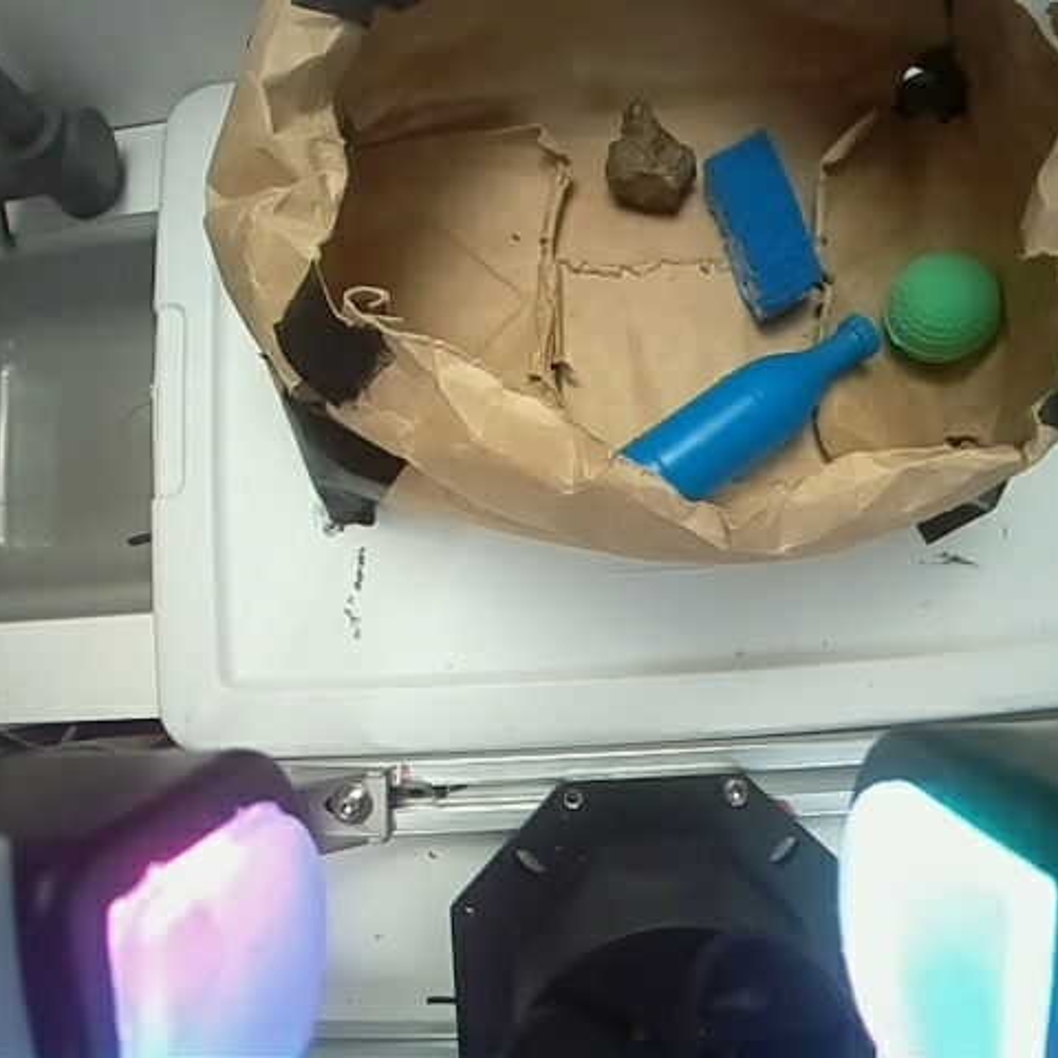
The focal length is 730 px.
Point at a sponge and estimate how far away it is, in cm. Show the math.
Location: (765, 223)
Edges: (732, 148), (793, 309)
Size in the image = sqrt((793 - 732)^2 + (309 - 148)^2) = 172 px
Physical size: about 6.8 cm
Distance from the camera = focal length * physical size / size in the image = 730 * 6.8 / 172 = 28.9 cm
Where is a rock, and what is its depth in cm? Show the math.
Location: (651, 162)
Edges: (612, 145), (696, 179)
Size in the image = sqrt((696 - 612)^2 + (179 - 145)^2) = 91 px
Physical size: about 3.6 cm
Distance from the camera = focal length * physical size / size in the image = 730 * 3.6 / 91 = 28.9 cm
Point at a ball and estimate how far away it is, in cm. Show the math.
Location: (944, 309)
Edges: (884, 308), (1001, 308)
Size in the image = 1001 - 884 = 117 px
Physical size: about 4.1 cm
Distance from the camera = focal length * physical size / size in the image = 730 * 4.1 / 117 = 25.6 cm
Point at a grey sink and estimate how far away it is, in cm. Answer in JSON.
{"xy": [20, 441], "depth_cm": 37.9}
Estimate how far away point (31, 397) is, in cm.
38.2
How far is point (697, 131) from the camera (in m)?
0.30
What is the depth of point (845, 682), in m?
0.28
